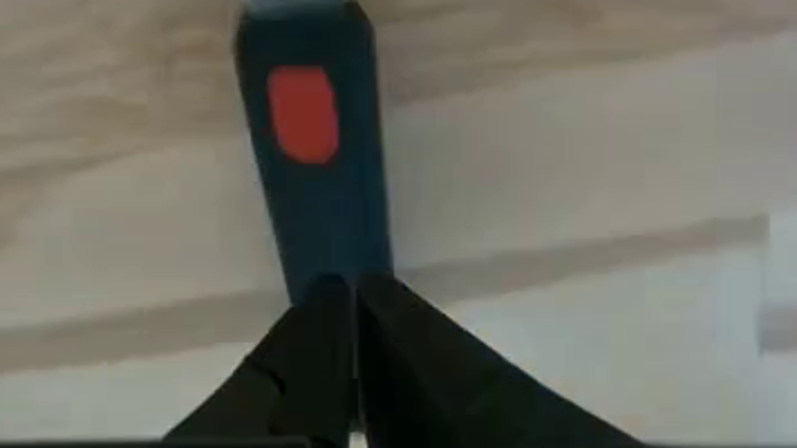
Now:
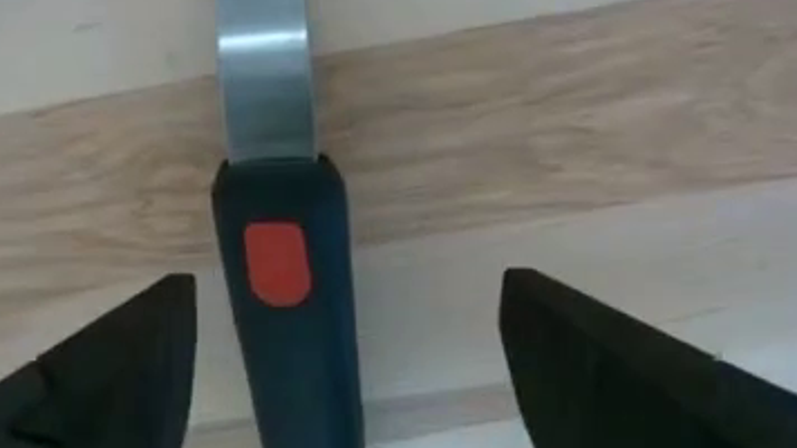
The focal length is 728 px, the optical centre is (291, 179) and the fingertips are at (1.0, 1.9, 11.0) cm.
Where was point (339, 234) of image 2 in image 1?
[368, 83]
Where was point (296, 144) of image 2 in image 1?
out of view
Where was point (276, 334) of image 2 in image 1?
[304, 190]
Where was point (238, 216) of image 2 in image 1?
[262, 64]
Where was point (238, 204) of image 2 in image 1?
[261, 53]
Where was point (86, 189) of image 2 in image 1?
[103, 53]
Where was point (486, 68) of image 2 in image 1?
out of view
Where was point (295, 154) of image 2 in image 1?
[321, 0]
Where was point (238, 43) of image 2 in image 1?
out of view
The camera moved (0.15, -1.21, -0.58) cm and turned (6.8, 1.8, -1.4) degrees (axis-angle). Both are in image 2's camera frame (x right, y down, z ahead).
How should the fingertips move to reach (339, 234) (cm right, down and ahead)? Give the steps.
Same point in image 1: (368, 83)
Lens distortion: small
Corrected for the turn = (368, 83) rotated by (-6.8, -1.8, 1.4) degrees = (346, 172)
Disparity in y = 172 - 234 = -62 px
Pixels from centre = 172 - 179 = -7 px
Depth = (focal length * move down - pixels from centre * move ahead) / disparity = (728 * (-1.21) - (-7) * (-0.58)) / (-62) = (-880.88 - 4.06) / (-62) = -884.94 / (-62) = 14.3 cm
Right of the camera = (x - centre x) * depth / focal length = (339 - 291) * 14.3 / 728 = 0.9 cm
Down from the camera = (y - centre y) * depth / focal length = (234 - 179) * 14.3 / 728 = 1.1 cm
Offset = (right, down, depth) - fingertips = (0.9, 1.1, 14.3) - (1.0, 1.9, 11.0) = (-0.1, -0.8, 3.3) cm
Would the fingertips close on that exact spot? no
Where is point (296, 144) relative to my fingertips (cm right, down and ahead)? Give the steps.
Same point in image 1: out of view, so can't triangulate
Depth: about 13.8 cm
Right of the camera = (x - centre x) * depth / focal length = (296 - 291) * 13.8 / 728 = 0.1 cm
Down from the camera = (y - centre y) * depth / focal length = (144 - 179) * 13.8 / 728 = -0.7 cm
Offset = (right, down, depth) - fingertips = (0.1, -0.7, 13.8) - (1.0, 1.9, 11.0) = (-0.9, -2.6, 2.8) cm
Would the fingertips close on that exact spot? no
